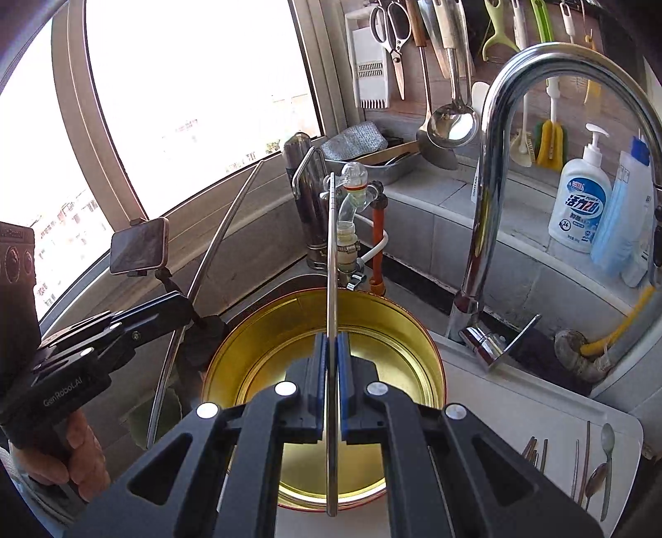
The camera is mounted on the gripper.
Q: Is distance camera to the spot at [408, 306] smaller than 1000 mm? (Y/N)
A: Y
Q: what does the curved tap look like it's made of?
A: shiny chrome metal
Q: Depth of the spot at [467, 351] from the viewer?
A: 311 mm
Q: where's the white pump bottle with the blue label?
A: it's on the tiled ledge next to a clear bottle with a blue top.
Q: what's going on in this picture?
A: a black gripper is holding the rim of a shiny pot or lid upright over a gold-coloured pan in a kitchen sink by a window, with utensils hanging on the wall.
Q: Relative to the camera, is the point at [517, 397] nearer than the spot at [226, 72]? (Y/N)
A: Y
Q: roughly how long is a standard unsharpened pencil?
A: about 19 cm
